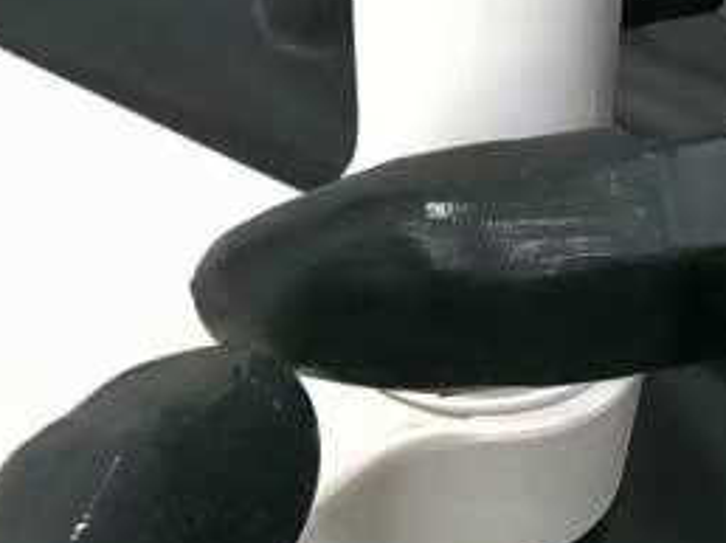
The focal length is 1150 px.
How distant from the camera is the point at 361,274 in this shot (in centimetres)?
10.6

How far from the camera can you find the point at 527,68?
14.3 cm

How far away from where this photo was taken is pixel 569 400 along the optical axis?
0.19 m

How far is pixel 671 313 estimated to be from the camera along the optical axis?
100 mm

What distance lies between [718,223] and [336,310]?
0.119 ft

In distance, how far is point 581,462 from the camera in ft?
0.65

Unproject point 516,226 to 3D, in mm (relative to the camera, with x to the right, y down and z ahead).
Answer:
(14, -4, 100)

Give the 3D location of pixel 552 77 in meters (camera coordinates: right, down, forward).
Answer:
(0.025, -0.025, 0.145)

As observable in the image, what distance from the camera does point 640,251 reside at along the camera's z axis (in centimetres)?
9.8

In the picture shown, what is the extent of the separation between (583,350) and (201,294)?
0.04 m

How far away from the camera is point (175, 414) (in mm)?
82

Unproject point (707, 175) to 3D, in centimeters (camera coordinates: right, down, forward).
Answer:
(3.1, -0.9, 10.0)

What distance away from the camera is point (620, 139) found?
10.5 centimetres

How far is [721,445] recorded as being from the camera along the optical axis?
24.5 centimetres
